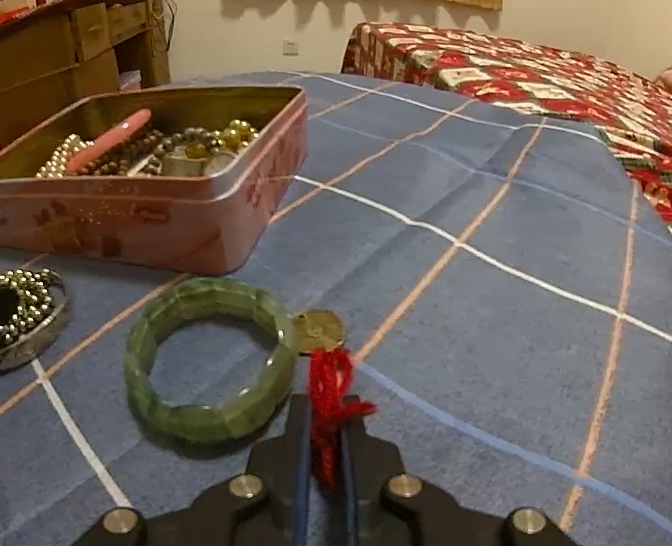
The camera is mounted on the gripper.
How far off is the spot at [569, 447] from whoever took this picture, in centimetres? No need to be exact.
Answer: Roughly 11 cm.
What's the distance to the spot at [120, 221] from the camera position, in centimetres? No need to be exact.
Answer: 17 cm or so.
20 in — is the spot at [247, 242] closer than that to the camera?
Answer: Yes
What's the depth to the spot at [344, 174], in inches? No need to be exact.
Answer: It's about 10 in away.
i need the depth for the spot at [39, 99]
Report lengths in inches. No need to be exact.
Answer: Roughly 35 in from the viewpoint.
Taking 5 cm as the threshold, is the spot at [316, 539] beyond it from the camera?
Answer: Yes
